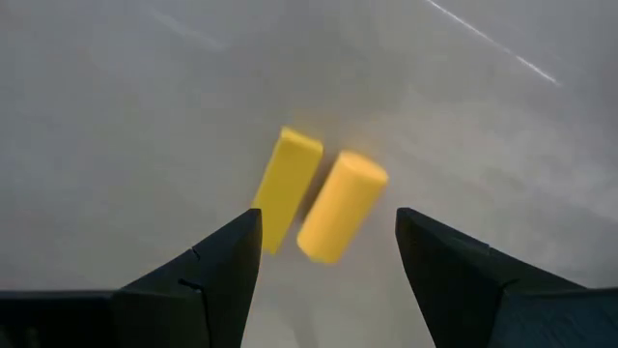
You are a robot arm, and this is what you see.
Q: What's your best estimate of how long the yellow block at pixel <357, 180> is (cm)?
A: 6.4
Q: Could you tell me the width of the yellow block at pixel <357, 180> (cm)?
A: 2.8
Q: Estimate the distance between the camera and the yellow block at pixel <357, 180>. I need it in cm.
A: 16.5
